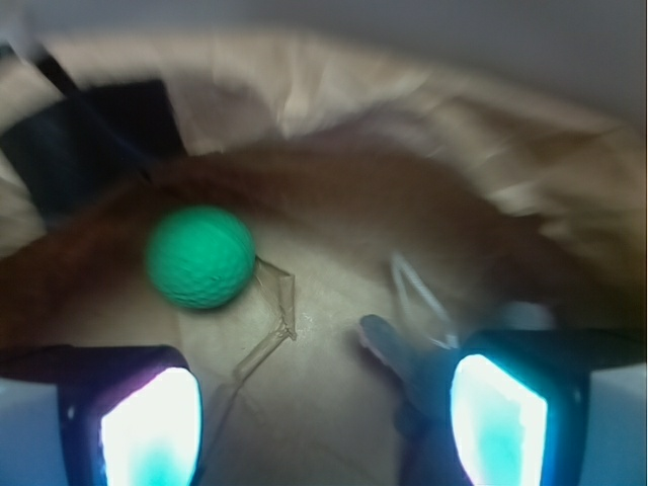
Find the distance between point (231, 383) and the camera.
A. 137 millimetres B. 93 millimetres C. 301 millimetres D. 203 millimetres
Answer: A
Give an estimate of the distance between point (305, 447) and point (216, 239).
A. 89 millimetres B. 216 millimetres C. 337 millimetres D. 139 millimetres
Answer: A
Now find how far point (231, 383) is from point (359, 394).
A. 206 millimetres B. 132 millimetres C. 84 millimetres D. 54 millimetres
Answer: D
distance camera point (359, 394)
A. 69 millimetres B. 35 millimetres C. 137 millimetres
Answer: C
Order point (188, 295) and point (236, 355) by distance to the camera: which is closest?
A. point (188, 295) B. point (236, 355)
Answer: A
what depth is point (103, 128) at
A. 73 millimetres B. 33 millimetres C. 159 millimetres D. 349 millimetres
Answer: A
Estimate the true distance between point (236, 355) and point (188, 295).
A. 37 millimetres B. 25 millimetres
Answer: A
